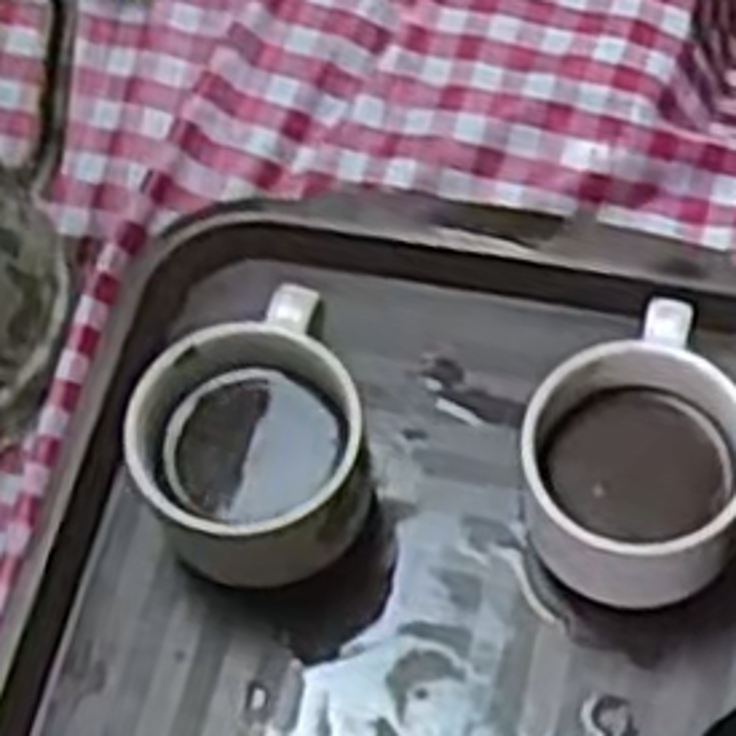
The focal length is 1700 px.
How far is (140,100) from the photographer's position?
0.717 metres

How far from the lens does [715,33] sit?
731 millimetres

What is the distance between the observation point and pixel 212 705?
0.611m

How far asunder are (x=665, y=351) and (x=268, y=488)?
0.147 m

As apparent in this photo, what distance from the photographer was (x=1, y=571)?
628mm

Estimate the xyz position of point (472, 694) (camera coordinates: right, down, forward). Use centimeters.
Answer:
(3.7, 11.7, 60.3)

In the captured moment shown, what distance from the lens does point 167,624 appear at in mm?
628

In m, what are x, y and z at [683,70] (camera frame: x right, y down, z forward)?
(0.129, -0.121, 0.699)

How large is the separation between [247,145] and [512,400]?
6.06 inches

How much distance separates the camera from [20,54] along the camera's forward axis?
0.726 m

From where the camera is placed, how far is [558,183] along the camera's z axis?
0.684 meters

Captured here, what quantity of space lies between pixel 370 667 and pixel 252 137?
22.6cm

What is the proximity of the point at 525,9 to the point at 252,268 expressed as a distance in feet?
0.514

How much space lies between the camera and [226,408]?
2.023 feet

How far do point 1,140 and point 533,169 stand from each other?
0.218 m

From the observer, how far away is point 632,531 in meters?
0.581

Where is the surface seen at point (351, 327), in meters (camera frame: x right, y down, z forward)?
(-0.006, -0.015, 0.675)
